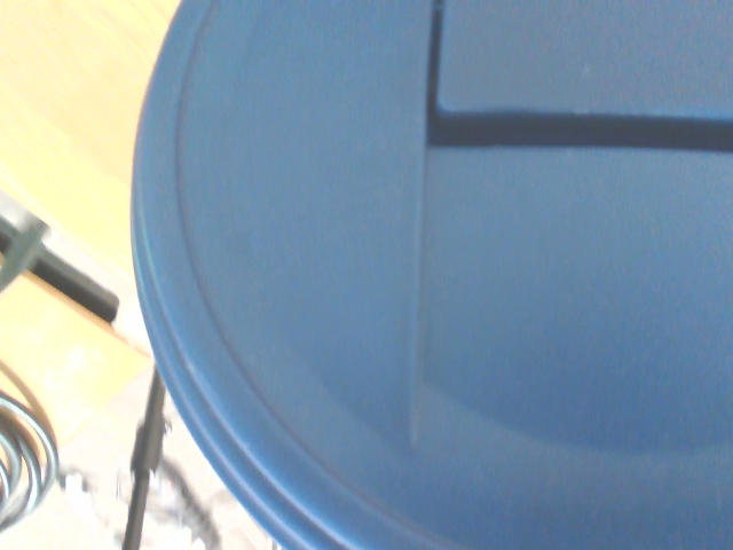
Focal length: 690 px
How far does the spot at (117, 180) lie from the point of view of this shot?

39.0 cm

